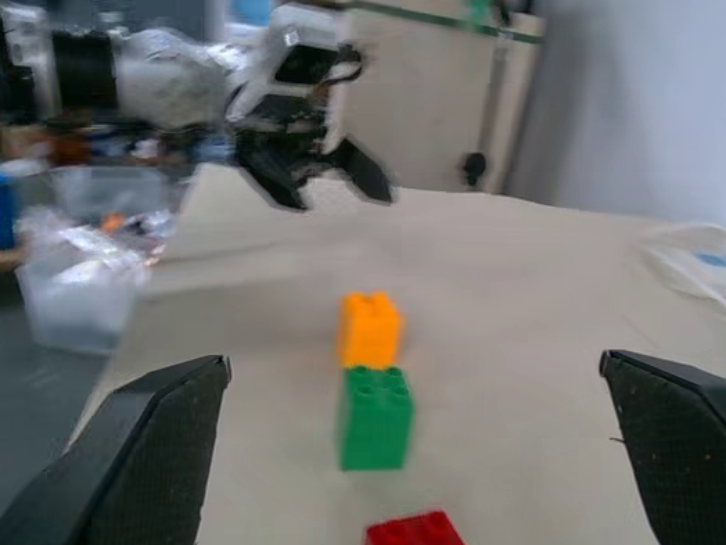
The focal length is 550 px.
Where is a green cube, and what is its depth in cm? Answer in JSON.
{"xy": [376, 418], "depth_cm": 25.2}
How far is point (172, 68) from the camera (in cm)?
36.2
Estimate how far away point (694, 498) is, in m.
0.074
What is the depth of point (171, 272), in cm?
41.1
